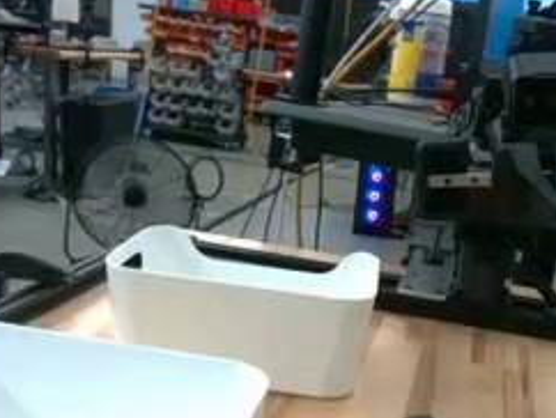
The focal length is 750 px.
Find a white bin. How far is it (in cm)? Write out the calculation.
Pixel: (276, 318)
Endpoints: (111, 294), (368, 328)
Size in the image = √((368 - 111)² + (328 - 294)²) = 259 px
Real size ≈ 18.1 cm
Distance = focal length · real size / size in the image = 750 · 18.1 / 259 = 52.4 cm
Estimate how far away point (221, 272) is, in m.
0.658
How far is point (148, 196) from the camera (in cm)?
331.4
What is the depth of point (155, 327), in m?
0.524
